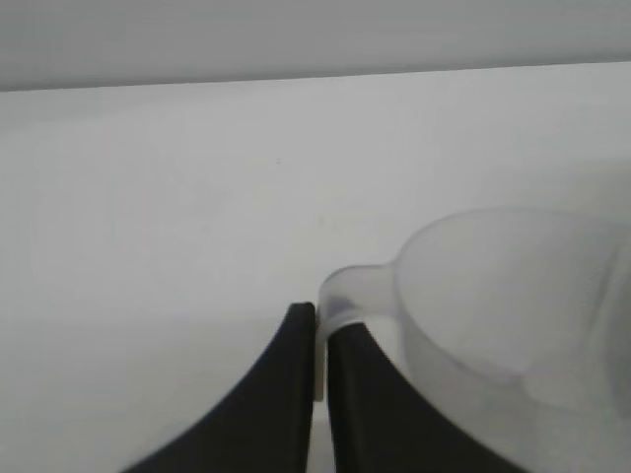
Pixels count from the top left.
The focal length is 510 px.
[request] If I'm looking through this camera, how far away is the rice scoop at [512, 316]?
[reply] 8.5in
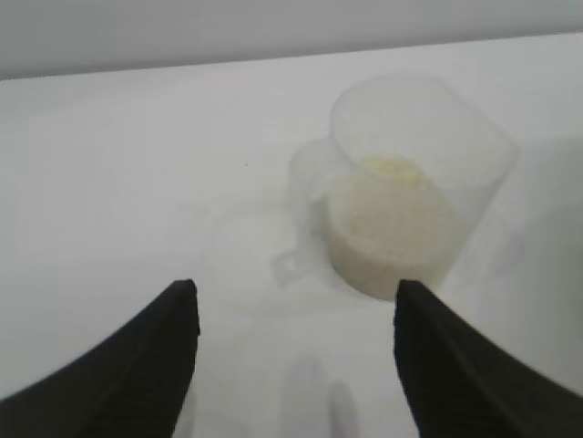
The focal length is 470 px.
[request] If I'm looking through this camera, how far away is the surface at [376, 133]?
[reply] 8.7in
